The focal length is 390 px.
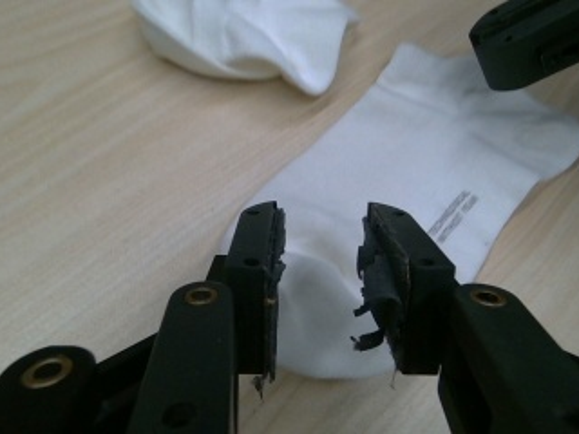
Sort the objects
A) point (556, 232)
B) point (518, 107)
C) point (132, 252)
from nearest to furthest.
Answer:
point (132, 252), point (556, 232), point (518, 107)

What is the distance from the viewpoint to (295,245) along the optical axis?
0.13 meters

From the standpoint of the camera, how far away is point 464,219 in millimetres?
158

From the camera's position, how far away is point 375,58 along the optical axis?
198mm

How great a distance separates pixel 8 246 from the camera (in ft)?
0.44

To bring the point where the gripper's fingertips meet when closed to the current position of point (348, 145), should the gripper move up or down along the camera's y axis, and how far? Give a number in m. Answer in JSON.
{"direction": "up", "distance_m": 0.038}

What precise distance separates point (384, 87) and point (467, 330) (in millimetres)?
152

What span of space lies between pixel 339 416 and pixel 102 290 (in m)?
0.09

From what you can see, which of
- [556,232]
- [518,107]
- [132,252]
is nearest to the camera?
[132,252]

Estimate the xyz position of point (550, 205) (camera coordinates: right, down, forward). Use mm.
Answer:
(111, -5, 166)

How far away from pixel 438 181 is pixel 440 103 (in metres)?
0.04

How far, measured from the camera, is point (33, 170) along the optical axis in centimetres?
14.8

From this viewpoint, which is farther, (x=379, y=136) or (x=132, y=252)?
(x=379, y=136)

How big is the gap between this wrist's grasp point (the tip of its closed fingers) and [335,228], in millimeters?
29

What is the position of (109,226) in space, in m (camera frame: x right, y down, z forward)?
(-0.065, 0.004, 0.141)

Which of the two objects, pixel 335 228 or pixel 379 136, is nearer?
pixel 335 228

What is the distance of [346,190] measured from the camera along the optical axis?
15.8 centimetres

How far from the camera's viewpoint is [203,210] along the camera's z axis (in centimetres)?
14.8

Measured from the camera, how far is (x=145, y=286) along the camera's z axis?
132 mm

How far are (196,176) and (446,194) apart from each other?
102 millimetres

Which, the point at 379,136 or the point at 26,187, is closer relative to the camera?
the point at 26,187

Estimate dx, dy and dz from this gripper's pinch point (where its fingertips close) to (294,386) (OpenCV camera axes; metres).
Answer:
(-0.008, 0.044, 0.005)

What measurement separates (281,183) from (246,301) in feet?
0.29

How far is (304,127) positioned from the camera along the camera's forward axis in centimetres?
17.2

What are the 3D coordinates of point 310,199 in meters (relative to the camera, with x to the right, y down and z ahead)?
(0.008, -0.007, 0.154)

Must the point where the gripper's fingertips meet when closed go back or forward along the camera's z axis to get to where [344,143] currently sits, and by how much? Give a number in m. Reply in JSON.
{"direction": "forward", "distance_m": 0.054}

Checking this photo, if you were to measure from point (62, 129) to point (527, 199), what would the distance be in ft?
0.64
